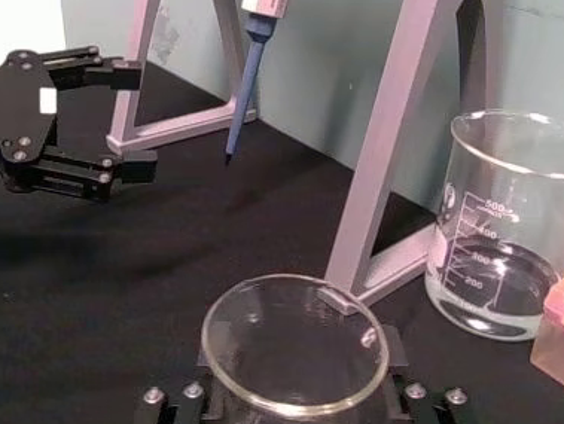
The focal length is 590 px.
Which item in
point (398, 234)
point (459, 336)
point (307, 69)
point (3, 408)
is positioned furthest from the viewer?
point (307, 69)

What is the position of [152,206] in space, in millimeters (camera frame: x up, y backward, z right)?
(5, -466, -103)

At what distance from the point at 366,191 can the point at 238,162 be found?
8.73 inches

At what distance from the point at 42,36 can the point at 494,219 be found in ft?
3.03

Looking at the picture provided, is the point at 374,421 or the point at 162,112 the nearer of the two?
the point at 374,421

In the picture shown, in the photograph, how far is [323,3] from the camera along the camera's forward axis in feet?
1.70

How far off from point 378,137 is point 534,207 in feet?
0.30

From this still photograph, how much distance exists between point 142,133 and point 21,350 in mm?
271

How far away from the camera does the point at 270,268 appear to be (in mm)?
408

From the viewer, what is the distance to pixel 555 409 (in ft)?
1.05

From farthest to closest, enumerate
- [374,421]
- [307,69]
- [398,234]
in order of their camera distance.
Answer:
[307,69] → [398,234] → [374,421]

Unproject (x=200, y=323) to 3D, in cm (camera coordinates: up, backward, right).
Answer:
(-6.6, -35.7, -4.9)

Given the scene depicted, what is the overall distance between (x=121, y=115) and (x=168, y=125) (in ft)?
0.18

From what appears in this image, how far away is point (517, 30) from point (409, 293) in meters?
0.19

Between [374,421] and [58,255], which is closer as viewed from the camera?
[374,421]

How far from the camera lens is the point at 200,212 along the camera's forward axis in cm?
46.5

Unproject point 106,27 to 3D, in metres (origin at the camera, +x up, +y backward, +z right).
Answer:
(0.285, -0.878, -0.271)

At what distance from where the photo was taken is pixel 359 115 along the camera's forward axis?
0.53m

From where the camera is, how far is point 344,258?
1.183ft

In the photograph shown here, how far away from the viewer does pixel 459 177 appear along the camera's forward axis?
0.34m

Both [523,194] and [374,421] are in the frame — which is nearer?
[374,421]

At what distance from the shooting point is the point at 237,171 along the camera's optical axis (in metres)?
0.53

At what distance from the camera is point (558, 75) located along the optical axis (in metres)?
0.38
